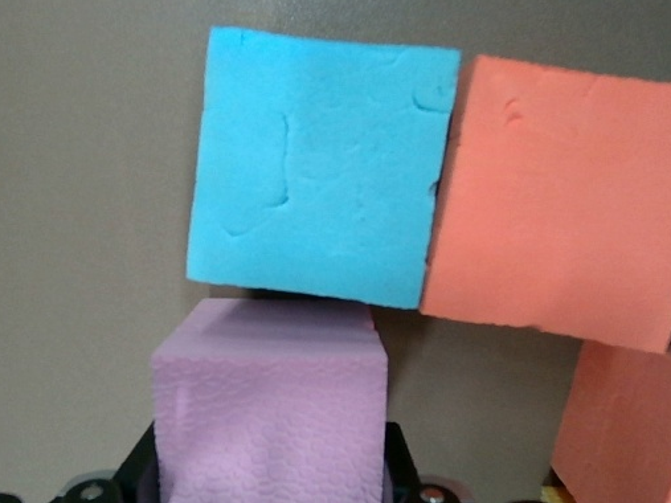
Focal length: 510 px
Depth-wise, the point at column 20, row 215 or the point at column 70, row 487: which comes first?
The point at column 70, row 487
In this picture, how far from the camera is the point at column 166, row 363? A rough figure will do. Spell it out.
Twelve centimetres
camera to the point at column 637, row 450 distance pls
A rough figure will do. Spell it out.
Fourteen centimetres
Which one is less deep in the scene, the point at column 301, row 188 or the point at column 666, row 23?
The point at column 301, row 188
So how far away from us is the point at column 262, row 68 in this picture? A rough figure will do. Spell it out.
Twelve centimetres
